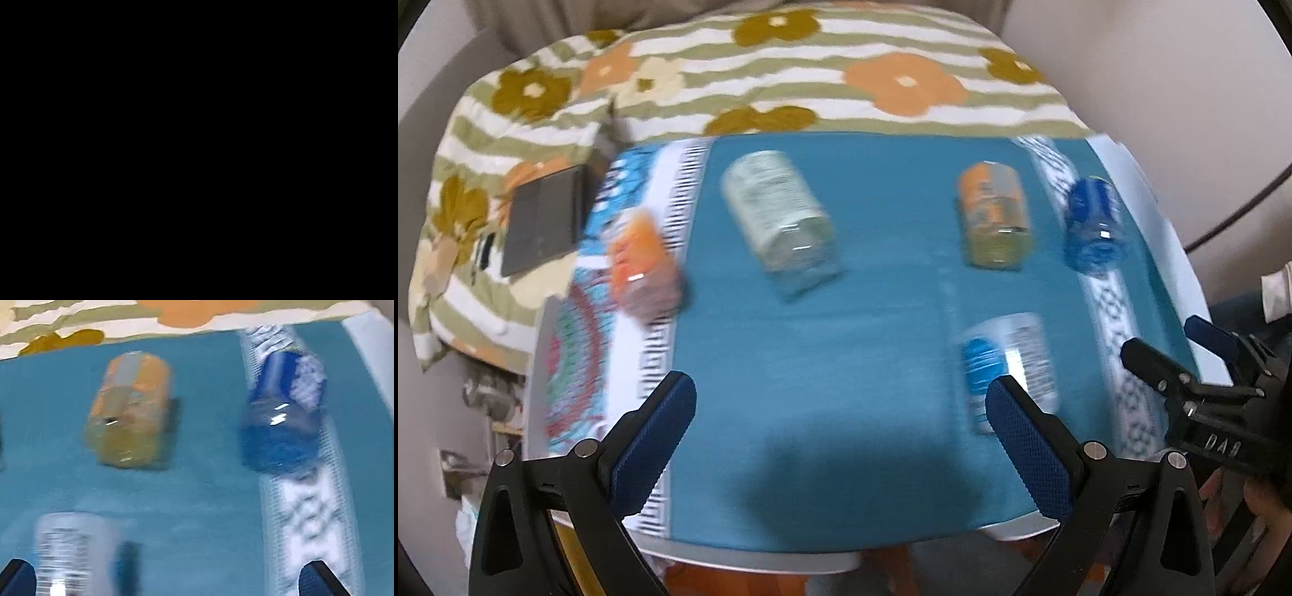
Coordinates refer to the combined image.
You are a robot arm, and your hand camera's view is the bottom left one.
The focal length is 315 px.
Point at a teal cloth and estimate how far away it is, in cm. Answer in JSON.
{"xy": [195, 515], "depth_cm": 23.8}
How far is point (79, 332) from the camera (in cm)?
69.0
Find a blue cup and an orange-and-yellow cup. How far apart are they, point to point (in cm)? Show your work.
Blue cup: pixel (284, 412), depth ≈ 20.0 cm
Orange-and-yellow cup: pixel (128, 418), depth ≈ 22.0 cm
Gap in the image plane ≈ 10.7 cm
Depth gap = 22.0 - 20.0 = 2.0 cm
Total distance = √(gap in the image plane² + depth gap²) = √(10.7² + 2.0²) = 10.9 cm
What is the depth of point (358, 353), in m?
0.30
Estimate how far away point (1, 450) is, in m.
0.30
